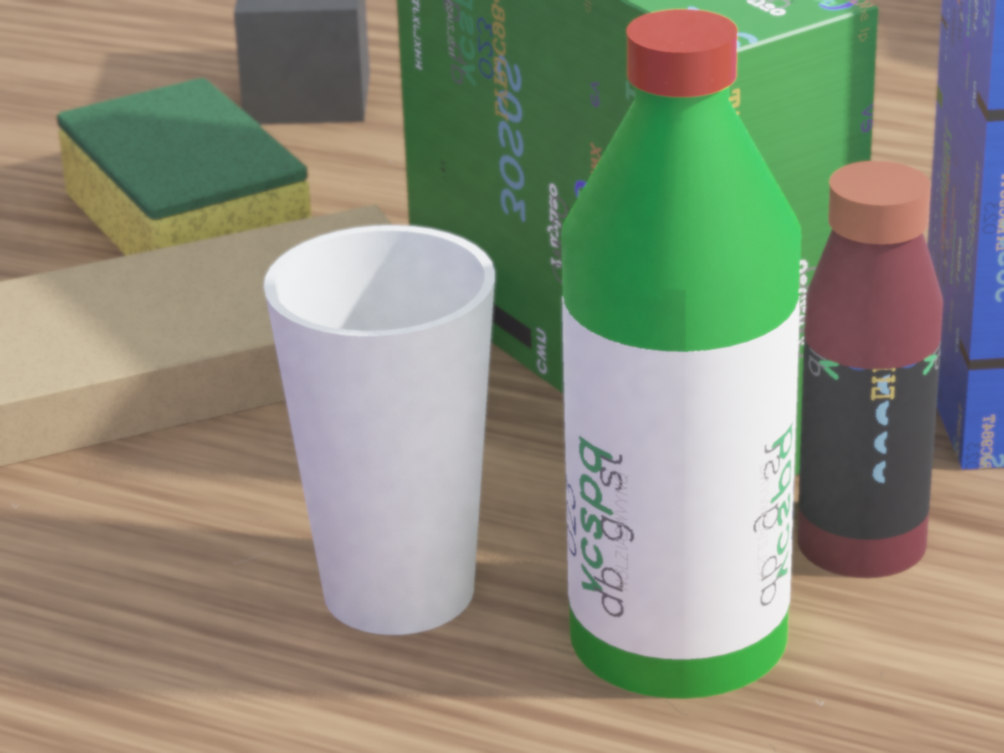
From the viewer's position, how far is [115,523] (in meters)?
0.859

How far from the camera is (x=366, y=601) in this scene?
79.4 cm

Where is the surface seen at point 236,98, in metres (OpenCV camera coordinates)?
(-0.120, -0.126, 1.153)

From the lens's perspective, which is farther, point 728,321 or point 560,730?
point 560,730

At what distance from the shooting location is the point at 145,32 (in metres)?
1.222

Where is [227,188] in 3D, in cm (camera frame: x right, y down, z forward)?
(-10.6, -7.3, 99.0)

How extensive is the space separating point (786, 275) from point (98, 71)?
0.554 meters

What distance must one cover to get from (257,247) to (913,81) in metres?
0.338

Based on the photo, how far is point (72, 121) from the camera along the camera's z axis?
1047 millimetres

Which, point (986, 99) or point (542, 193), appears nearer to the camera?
point (986, 99)

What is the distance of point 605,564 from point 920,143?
15.75 inches

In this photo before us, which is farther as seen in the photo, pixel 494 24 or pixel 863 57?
pixel 494 24

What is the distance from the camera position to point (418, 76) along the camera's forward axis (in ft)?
3.074

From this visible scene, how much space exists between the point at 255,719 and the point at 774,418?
0.591ft

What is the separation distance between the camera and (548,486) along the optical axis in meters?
0.870

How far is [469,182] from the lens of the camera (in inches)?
36.60

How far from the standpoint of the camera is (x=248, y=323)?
92.1 cm
